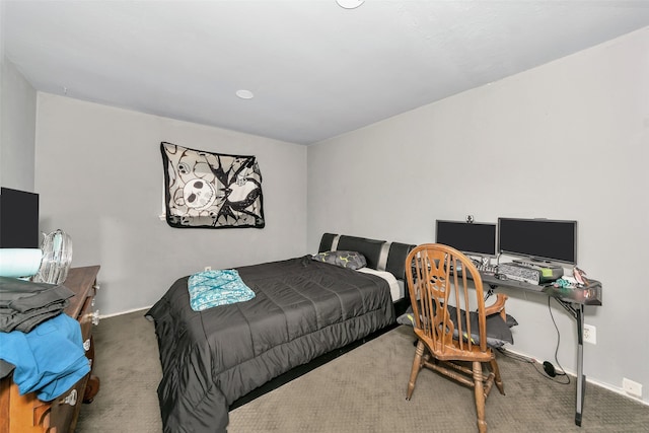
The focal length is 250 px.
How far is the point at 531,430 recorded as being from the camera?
1.43 m

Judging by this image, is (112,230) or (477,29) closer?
(477,29)

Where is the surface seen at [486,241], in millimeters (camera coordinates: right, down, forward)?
(1458, 229, 2248)

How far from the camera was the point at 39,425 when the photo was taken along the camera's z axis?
781 mm

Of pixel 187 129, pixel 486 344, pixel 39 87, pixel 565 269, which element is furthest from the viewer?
pixel 187 129

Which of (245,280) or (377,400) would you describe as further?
(245,280)

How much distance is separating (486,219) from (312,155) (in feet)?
9.56

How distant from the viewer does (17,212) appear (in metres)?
1.55

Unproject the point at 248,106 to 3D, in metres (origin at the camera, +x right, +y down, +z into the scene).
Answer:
(-0.85, -1.24, 2.82)

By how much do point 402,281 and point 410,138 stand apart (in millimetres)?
1653

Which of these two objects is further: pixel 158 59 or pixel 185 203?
pixel 185 203

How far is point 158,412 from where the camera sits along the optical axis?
5.16 feet

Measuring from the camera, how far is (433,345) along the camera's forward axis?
151 cm

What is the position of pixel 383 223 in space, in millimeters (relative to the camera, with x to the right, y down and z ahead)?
(777, 93, 3268)

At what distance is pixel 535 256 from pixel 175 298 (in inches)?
116

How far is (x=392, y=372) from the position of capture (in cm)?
193

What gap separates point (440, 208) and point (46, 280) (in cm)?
309

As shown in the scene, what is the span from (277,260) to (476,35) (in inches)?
144

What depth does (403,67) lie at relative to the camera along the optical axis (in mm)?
2035

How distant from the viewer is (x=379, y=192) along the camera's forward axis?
10.9 feet

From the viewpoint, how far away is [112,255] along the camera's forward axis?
2.87 metres

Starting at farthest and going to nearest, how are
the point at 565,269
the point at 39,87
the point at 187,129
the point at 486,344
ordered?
the point at 187,129, the point at 39,87, the point at 565,269, the point at 486,344

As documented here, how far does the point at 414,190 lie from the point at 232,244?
2660 mm
